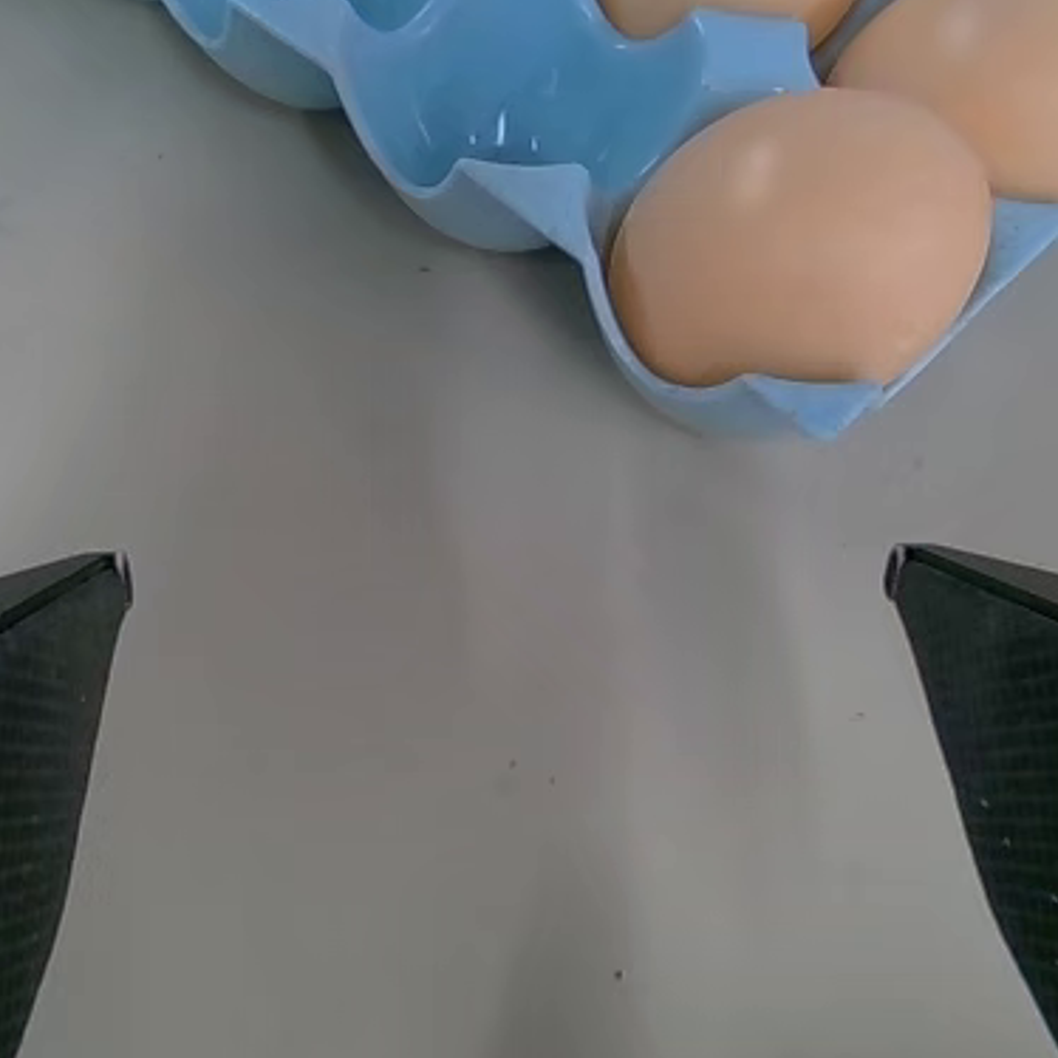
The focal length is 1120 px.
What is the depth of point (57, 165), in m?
0.196
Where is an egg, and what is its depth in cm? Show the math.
Pixel: (810, 241)
Edge pixels: (617, 241), (987, 235)
Span in the image = √((987 - 617)² + (241 - 235)²) = 370 px
True span ≈ 5.0 cm
Depth = focal length × true span / span in the image = 1120 × 5.0 / 370 = 15.1 cm
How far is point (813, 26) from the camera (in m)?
0.182
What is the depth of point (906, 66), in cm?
17.2
